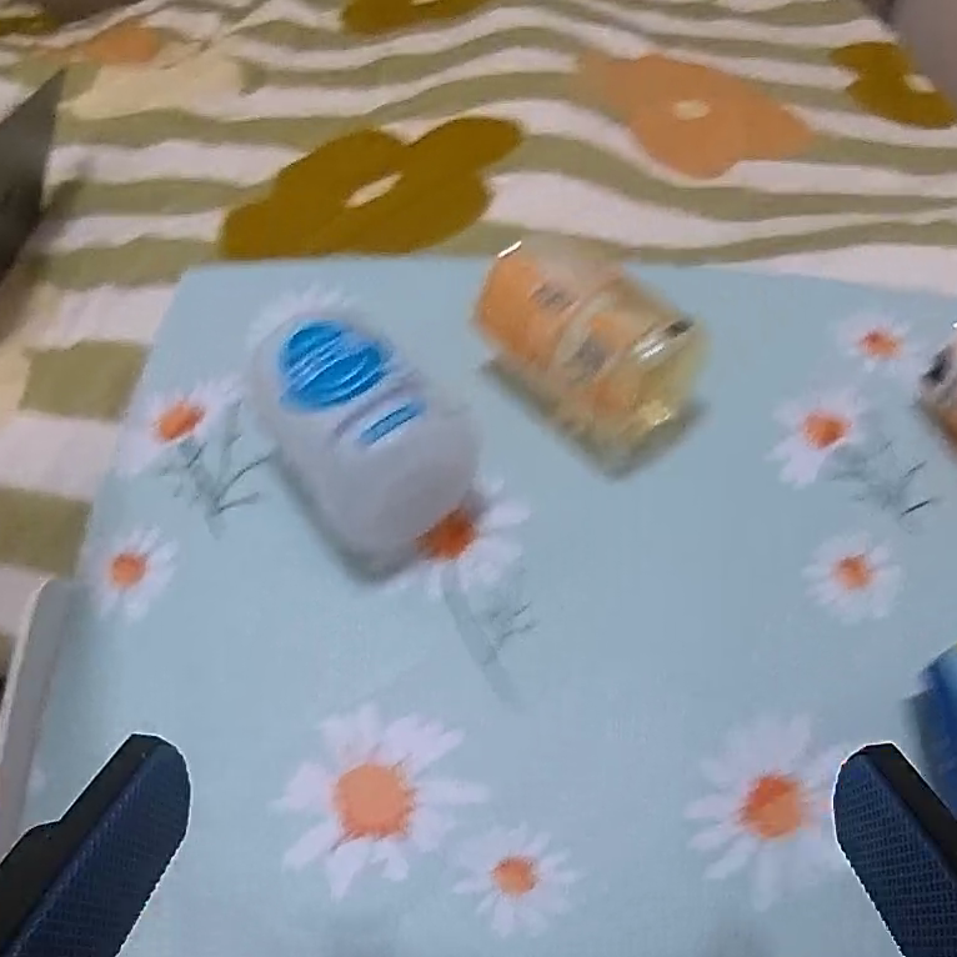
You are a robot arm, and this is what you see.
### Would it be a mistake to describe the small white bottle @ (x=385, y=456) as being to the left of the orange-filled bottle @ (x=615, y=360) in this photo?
no

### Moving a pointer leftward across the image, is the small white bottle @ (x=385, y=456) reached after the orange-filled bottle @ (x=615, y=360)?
yes

